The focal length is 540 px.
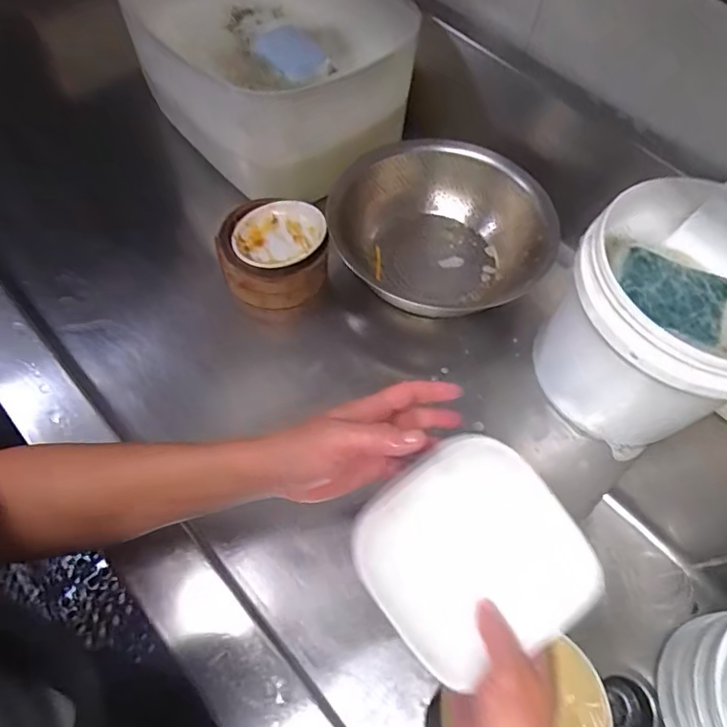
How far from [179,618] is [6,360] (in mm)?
343

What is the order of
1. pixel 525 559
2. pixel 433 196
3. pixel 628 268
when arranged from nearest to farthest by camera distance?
pixel 525 559
pixel 628 268
pixel 433 196

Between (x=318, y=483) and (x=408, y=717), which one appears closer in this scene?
(x=318, y=483)

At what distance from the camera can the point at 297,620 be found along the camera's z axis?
0.521 metres

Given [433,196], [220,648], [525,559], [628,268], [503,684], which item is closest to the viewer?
[503,684]

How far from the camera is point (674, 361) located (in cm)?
46.0

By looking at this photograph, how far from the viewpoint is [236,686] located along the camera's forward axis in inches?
18.25

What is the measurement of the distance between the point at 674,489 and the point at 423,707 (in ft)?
2.114

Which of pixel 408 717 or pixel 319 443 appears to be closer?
pixel 319 443

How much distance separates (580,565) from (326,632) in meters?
0.250

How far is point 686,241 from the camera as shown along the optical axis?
547 mm

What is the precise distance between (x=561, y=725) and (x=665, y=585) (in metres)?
0.272

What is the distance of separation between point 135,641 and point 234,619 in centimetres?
8.3

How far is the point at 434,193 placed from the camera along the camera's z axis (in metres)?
0.742

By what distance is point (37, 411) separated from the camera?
23.29 inches

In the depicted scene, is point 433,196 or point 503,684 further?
point 433,196

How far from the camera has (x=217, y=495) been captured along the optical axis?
407 mm

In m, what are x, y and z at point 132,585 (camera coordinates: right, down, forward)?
(-0.210, 0.202, 0.493)

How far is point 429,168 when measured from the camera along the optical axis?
28.45 inches

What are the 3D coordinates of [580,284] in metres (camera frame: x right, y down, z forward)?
(0.206, -0.075, 0.516)

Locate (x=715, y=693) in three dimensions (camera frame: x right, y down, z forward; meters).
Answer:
(0.420, 0.393, 0.647)

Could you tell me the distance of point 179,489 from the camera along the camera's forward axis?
15.97 inches

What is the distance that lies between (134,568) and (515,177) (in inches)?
23.64
